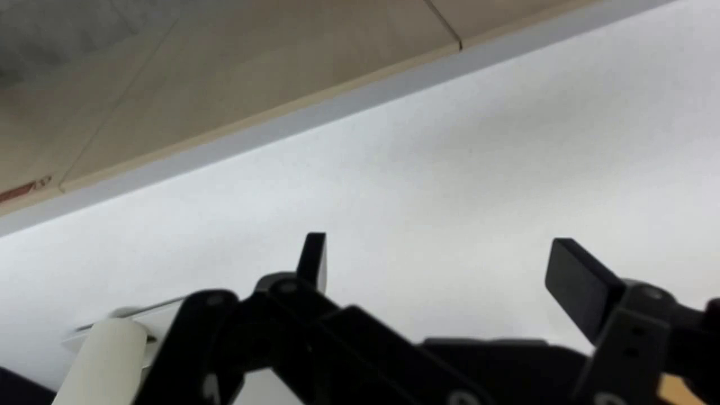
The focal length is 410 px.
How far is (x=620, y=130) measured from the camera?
1.309 feet

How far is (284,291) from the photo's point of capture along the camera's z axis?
114 mm

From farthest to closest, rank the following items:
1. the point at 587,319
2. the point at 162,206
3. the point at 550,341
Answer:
1. the point at 550,341
2. the point at 162,206
3. the point at 587,319

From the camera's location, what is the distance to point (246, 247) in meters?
0.449

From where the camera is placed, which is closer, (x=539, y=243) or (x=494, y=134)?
(x=494, y=134)

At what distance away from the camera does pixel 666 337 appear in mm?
91

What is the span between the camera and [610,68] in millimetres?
355

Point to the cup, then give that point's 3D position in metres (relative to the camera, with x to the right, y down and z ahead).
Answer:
(104,360), at (-0.270, 0.162, 0.432)

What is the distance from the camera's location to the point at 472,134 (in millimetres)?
384

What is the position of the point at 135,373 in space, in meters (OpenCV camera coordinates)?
(-0.246, 0.183, 0.448)

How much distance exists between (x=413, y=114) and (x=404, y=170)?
62mm

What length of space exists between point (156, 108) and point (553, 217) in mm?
538

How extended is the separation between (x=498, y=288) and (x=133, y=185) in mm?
452

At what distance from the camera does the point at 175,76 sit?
65.6cm

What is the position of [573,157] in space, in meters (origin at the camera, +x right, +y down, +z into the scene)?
(0.212, -0.048, 0.416)

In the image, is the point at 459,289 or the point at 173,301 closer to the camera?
the point at 173,301

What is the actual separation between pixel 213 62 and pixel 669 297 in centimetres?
67.2

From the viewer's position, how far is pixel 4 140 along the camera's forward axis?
68.7cm
